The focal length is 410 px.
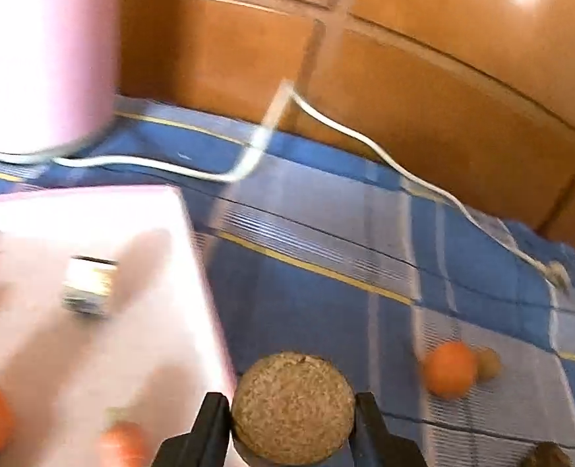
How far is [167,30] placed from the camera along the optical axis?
0.425m

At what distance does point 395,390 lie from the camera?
243 mm

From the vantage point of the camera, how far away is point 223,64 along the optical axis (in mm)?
447

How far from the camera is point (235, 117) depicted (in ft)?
1.584

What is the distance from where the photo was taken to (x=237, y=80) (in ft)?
1.498

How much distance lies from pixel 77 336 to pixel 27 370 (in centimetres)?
3.6

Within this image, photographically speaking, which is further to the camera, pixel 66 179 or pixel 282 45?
pixel 282 45

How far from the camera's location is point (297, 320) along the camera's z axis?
10.36 inches

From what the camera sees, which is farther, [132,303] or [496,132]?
[496,132]

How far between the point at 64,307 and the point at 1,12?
0.243 m

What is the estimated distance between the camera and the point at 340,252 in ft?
1.088

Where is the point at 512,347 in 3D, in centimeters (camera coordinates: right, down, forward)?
(20.1, 9.5, 31.0)

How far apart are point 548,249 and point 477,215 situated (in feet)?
0.453

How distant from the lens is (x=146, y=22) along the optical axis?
1.377 ft

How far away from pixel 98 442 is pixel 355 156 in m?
0.389

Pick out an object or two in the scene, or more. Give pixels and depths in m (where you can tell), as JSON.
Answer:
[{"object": "pink tray", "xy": [40, 245], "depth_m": 0.241}, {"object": "white cord", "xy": [380, 152]}, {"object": "round brown fruit", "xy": [294, 407], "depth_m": 0.101}, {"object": "carrot", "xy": [124, 445], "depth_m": 0.147}]

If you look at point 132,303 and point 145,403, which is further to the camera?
point 132,303

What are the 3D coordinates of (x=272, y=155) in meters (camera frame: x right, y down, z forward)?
(-0.016, -0.081, 0.419)
